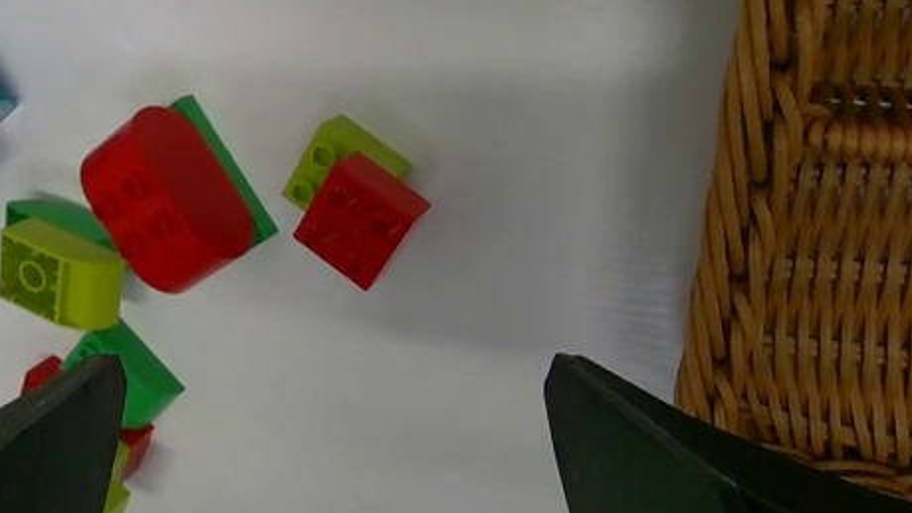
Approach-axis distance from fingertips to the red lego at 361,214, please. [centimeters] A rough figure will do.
About 9 cm

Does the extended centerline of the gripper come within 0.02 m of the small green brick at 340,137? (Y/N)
N

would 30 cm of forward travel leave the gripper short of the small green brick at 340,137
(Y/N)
N

